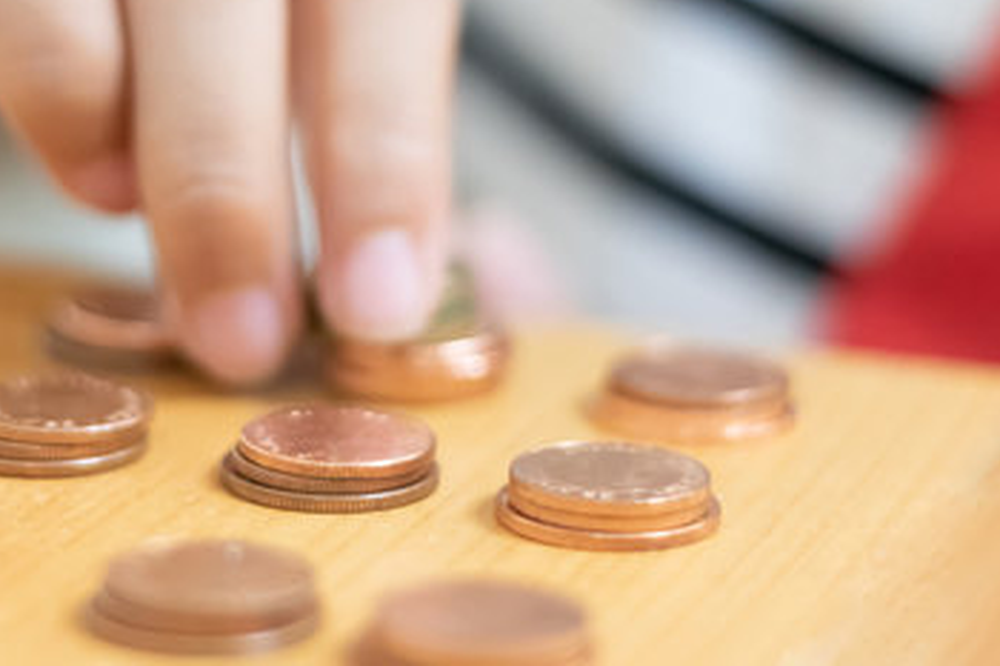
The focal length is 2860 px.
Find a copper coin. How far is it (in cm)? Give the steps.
Pixel: (201, 638)
Edges: (90, 630), (310, 635)
Size in the image = √((310 - 90)² + (635 - 630)²) = 220 px
True size ≈ 1.7 cm
Depth = focal length × true size / size in the image = 2860 × 1.7 / 220 = 22.1 cm
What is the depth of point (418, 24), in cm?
32.4
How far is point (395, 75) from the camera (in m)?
0.319
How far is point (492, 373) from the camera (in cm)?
31.1
